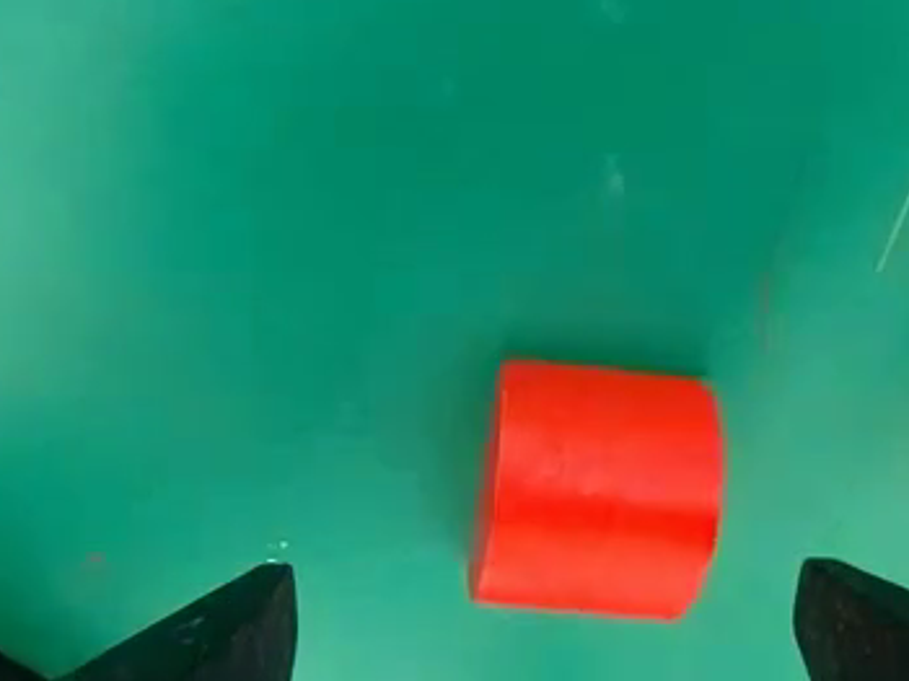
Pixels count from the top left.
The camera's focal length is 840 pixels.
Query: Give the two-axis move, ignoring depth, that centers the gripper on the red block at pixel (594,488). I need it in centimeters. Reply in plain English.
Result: Go 0.6 centimeters right and 1.6 centimeters up.
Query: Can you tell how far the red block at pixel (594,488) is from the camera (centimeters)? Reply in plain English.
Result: Looks like 10.3 centimeters.
